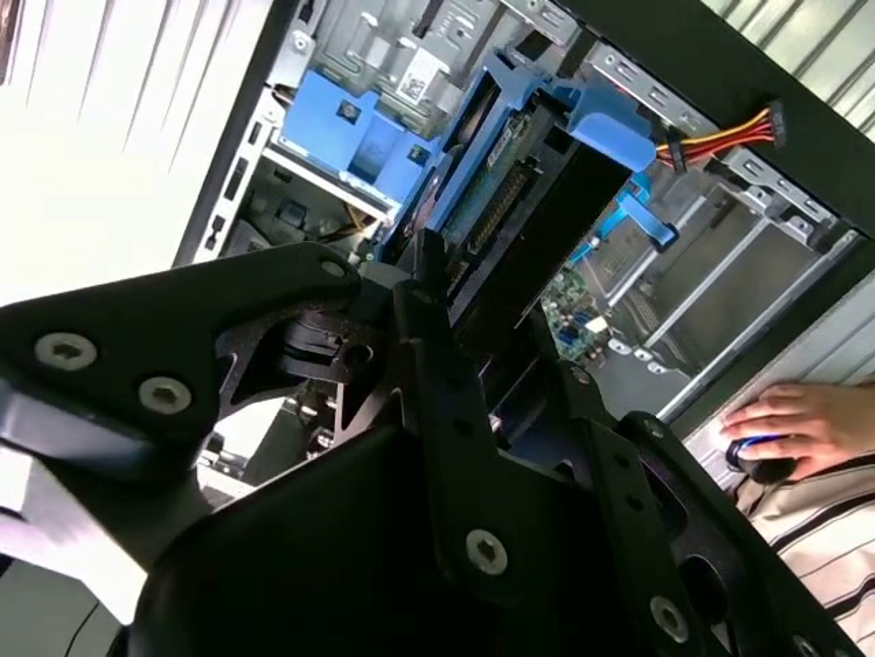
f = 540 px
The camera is 46.9 cm above the tabletop.
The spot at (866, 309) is 0.0 cm above the tabletop.
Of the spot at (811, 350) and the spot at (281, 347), the spot at (811, 350) is lower.
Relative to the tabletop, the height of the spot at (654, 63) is 17.3 cm.
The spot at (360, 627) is 43.5 cm above the tabletop.
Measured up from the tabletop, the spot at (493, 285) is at 34.9 cm.
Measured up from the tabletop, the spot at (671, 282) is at 2.4 cm.
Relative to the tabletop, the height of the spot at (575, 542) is 41.6 cm.
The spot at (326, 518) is 42.3 cm above the tabletop.
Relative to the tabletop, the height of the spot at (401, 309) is 36.9 cm.
